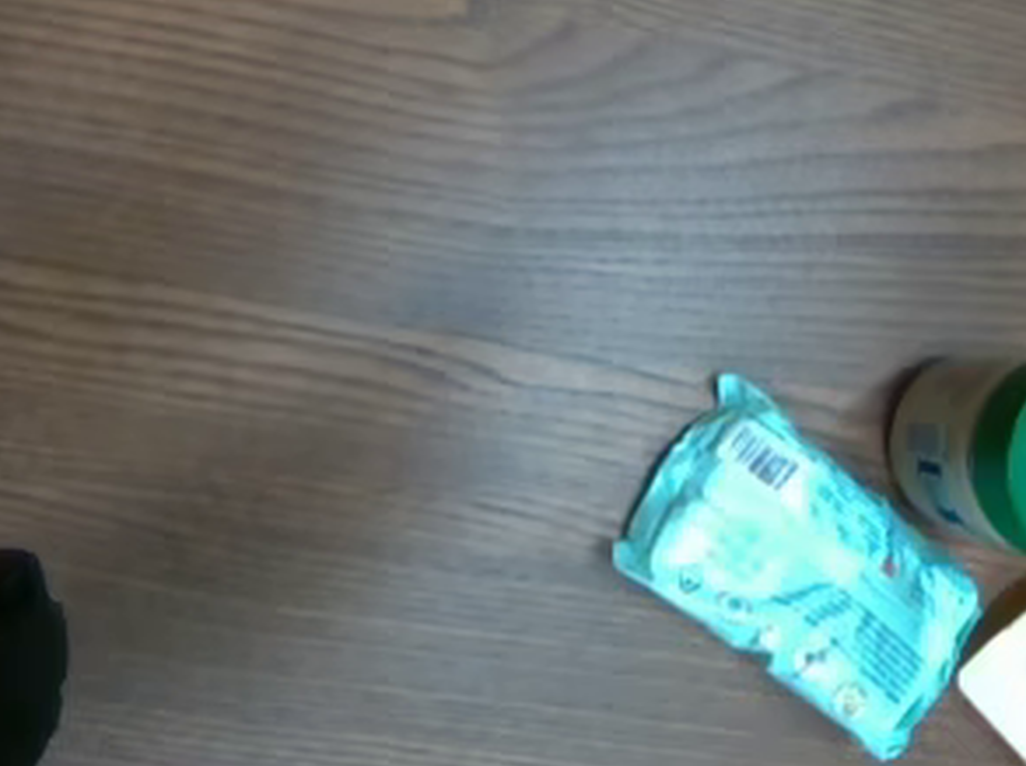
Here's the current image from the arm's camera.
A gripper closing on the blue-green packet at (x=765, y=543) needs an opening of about 0.069 m.
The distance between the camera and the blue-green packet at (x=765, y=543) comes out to 0.390 m.
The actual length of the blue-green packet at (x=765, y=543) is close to 0.121 m.
